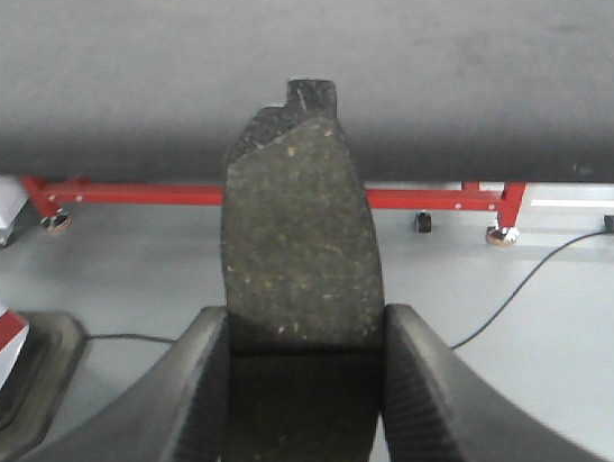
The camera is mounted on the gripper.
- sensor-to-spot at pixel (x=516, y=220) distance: 146 cm.
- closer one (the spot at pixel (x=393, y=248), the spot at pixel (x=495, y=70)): The spot at pixel (x=495, y=70).
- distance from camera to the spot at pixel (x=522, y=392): 122 cm.
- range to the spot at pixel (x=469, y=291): 141 cm.
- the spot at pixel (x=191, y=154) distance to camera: 61 cm.
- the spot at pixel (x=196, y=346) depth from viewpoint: 10 cm.
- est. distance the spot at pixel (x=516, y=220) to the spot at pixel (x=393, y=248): 33 cm.
